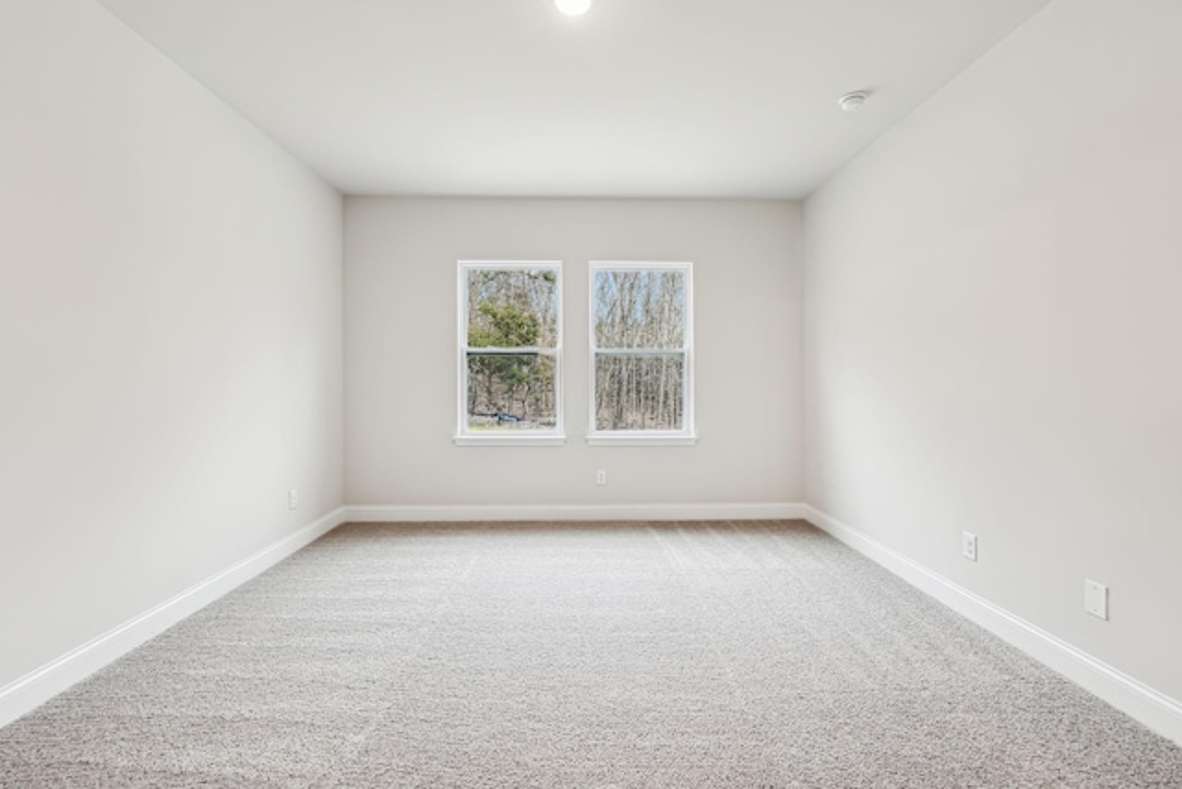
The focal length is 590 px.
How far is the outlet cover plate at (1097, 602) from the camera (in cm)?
205.1
